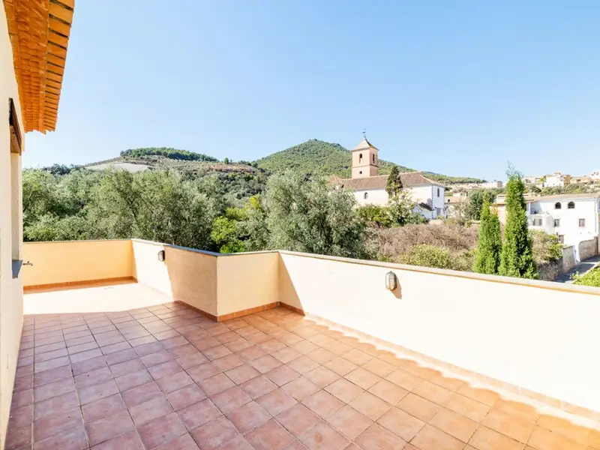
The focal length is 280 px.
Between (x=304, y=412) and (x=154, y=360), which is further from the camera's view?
(x=154, y=360)

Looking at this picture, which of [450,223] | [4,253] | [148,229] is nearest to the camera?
[4,253]

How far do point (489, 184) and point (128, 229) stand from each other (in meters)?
70.0

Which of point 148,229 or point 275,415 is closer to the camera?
point 275,415

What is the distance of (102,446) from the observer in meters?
1.81

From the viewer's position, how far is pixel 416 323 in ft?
10.2

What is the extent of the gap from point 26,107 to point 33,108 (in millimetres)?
76

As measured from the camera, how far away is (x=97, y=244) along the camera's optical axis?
655cm

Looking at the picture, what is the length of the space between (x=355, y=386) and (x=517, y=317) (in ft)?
5.09

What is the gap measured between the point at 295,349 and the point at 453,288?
1.87m

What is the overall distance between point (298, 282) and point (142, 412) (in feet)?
8.67

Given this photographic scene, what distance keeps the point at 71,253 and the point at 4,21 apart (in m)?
5.76

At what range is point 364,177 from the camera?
4112cm

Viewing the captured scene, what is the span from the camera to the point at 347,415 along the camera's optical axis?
2.16 metres

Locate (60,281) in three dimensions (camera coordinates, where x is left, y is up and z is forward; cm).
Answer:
(530, -125, 614)

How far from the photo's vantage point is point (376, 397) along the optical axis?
2383 millimetres

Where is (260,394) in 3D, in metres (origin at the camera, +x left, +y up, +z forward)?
(0.34, -1.48, 2.42)

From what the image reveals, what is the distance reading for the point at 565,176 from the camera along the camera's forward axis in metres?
53.5

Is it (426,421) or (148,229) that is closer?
(426,421)

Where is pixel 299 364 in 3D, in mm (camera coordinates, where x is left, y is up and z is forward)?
(4, -1484, 2959)

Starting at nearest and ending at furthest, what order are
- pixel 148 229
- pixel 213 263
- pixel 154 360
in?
pixel 154 360 → pixel 213 263 → pixel 148 229

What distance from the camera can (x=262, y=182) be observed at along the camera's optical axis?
3019 cm

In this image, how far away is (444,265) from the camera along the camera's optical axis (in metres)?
12.0
